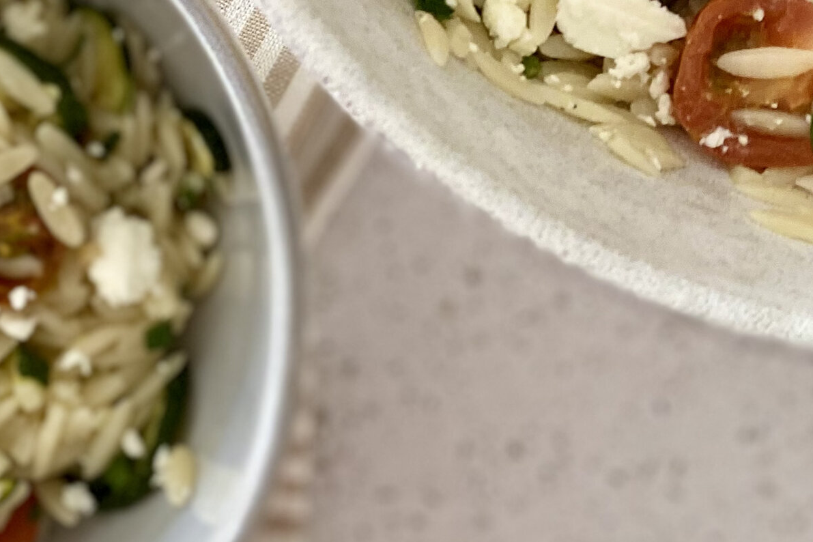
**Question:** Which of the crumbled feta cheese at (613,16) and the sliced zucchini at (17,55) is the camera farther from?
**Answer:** The sliced zucchini

